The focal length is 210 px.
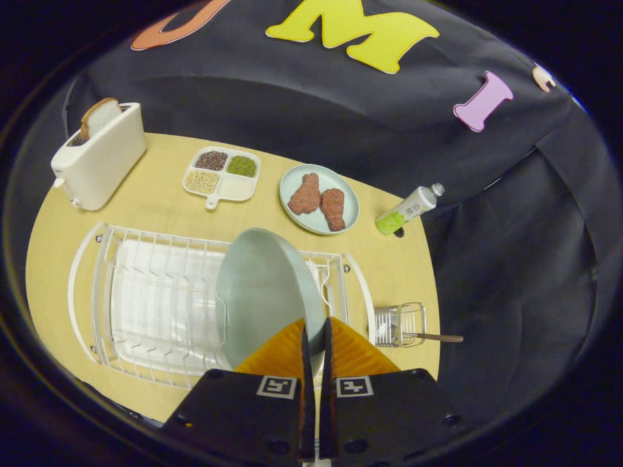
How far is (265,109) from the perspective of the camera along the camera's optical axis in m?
0.469

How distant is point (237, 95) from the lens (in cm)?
40.9

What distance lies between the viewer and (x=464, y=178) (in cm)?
68.9

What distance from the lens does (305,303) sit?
0.424 ft

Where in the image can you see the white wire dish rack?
[157, 305]

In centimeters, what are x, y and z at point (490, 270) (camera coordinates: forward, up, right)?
(63.9, -17.6, 77.7)

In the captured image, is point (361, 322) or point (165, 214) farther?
point (361, 322)

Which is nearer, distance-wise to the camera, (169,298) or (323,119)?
(169,298)

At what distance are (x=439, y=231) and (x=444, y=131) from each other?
0.631m

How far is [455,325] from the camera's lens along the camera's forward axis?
28.14 inches

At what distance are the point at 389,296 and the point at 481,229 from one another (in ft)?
2.204

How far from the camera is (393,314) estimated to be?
378 millimetres

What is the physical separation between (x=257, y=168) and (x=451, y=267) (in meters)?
0.966

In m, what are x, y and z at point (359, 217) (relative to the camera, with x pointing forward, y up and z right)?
(0.556, 0.050, 0.129)

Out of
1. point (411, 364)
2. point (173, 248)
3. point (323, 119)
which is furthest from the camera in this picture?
point (323, 119)

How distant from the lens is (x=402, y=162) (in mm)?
665

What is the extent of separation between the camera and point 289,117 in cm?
50.6

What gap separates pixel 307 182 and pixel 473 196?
84.5 cm
